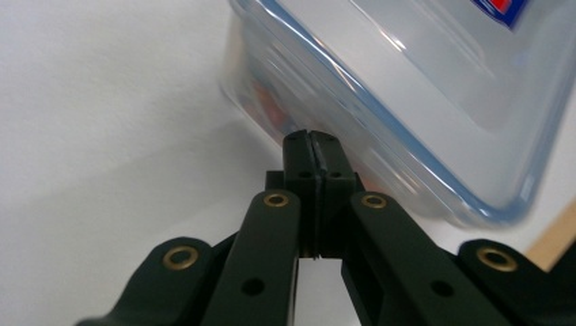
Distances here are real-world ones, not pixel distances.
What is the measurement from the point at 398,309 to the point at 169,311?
4.0 centimetres

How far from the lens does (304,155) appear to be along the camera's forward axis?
99mm

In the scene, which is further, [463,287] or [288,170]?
[288,170]

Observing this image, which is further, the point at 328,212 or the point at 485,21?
the point at 485,21

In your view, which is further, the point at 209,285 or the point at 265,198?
the point at 265,198

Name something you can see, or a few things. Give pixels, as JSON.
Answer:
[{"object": "large container", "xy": [409, 110]}]

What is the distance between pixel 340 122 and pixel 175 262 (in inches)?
3.20

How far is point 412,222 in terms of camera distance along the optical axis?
0.227 feet

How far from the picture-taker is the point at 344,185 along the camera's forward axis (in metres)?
0.085

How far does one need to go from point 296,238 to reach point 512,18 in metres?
0.319

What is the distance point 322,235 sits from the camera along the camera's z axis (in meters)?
0.088

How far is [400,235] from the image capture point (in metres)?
0.065

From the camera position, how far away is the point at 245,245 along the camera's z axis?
6.3 cm

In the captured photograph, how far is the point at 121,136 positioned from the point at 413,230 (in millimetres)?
126

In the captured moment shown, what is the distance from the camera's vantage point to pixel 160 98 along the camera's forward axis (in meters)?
0.144

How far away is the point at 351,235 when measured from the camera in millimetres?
81

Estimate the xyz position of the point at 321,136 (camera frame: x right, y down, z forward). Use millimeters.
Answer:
(13, -10, 115)

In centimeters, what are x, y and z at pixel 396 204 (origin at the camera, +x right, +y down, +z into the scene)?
(2.8, 1.1, 7.7)
